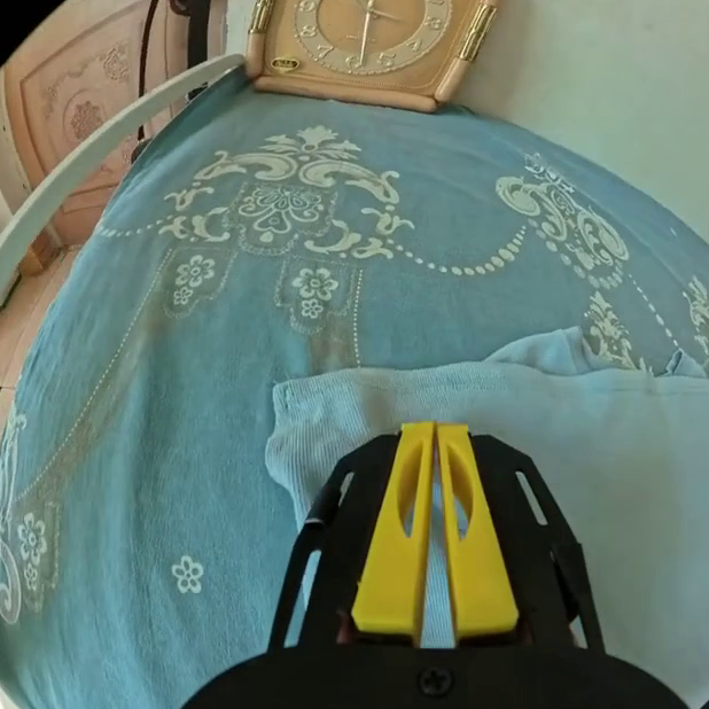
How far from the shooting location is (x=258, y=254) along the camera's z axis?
1.039 ft

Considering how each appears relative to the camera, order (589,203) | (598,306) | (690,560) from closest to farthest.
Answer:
(690,560)
(598,306)
(589,203)

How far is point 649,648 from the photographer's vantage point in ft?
0.368

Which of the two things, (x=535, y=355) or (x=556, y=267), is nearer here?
(x=535, y=355)

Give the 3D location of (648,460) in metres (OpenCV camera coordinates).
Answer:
(0.294, 0.092, 0.219)

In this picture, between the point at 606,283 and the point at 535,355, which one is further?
the point at 606,283

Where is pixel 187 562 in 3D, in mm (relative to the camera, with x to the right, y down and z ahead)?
(-123, 128, 177)

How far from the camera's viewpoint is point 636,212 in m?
0.515

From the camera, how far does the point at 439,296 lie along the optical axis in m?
0.309

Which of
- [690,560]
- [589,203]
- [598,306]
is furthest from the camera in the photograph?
[589,203]

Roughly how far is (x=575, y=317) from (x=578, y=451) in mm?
178

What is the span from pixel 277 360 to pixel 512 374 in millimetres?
196

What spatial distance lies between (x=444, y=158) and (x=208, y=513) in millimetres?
537

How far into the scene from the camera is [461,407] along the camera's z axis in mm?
236

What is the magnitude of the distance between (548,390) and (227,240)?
1.131 ft

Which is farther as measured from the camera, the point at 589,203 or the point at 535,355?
the point at 589,203

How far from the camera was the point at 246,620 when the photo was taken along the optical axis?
0.160 m

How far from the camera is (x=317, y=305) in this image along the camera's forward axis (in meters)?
0.290

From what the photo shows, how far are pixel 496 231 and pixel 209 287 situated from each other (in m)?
0.332

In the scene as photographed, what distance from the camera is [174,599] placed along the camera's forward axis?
0.531 ft

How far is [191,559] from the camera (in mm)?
178

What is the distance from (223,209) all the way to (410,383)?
29.0 centimetres

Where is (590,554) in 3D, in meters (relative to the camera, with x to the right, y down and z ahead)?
(0.182, 0.152, 0.171)
